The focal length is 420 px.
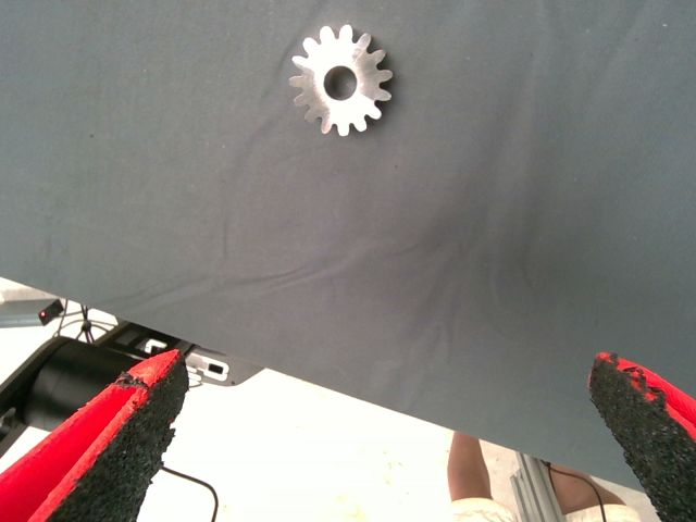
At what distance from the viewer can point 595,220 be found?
0.813ft

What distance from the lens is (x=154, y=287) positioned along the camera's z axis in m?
0.300

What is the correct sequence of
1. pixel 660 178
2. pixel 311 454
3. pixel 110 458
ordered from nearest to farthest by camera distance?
1. pixel 110 458
2. pixel 660 178
3. pixel 311 454

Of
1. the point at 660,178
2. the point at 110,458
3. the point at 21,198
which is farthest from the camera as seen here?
the point at 21,198

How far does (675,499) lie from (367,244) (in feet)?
0.686

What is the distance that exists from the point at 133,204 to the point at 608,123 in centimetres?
28.8

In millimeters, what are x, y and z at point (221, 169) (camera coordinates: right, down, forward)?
(-81, -52, 254)

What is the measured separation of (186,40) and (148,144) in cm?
6.6

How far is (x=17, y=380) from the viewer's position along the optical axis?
51.7 centimetres

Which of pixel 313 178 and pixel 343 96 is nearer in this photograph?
pixel 343 96

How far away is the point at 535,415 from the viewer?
32.1cm

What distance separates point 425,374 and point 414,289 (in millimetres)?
75

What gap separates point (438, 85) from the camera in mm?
222

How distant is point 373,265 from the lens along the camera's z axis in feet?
0.908

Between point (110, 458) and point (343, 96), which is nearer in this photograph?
point (110, 458)

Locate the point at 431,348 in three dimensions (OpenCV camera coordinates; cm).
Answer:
(5.5, 6.8, 30.3)

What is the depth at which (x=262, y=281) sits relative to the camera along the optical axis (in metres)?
0.290

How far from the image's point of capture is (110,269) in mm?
296

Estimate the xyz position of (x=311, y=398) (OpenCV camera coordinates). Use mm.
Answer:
(-164, 545, 1584)

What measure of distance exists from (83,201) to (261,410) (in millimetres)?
1517

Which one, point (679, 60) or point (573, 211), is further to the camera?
point (573, 211)

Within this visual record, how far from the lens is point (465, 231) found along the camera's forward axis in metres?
0.259

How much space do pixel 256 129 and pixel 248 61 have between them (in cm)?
3.6
